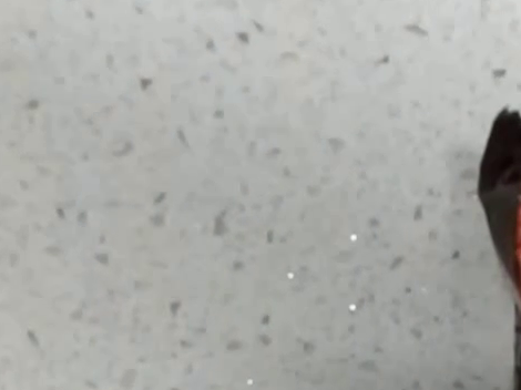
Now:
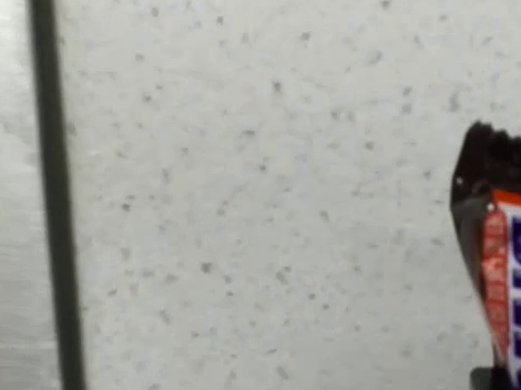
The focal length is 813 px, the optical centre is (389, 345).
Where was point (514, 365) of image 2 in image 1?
moved
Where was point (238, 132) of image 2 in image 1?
out of view
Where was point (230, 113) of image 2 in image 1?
out of view
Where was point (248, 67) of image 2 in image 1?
out of view
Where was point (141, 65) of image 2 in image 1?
out of view
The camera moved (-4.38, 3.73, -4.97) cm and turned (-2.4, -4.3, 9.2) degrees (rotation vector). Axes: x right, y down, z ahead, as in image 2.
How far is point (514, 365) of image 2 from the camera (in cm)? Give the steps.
Match in image 1: it moved, so can't triangulate
Estimated depth ≈ 14.5 cm
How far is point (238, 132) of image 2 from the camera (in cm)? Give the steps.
Match in image 1: out of view, so can't triangulate
Estimated depth ≈ 21.8 cm
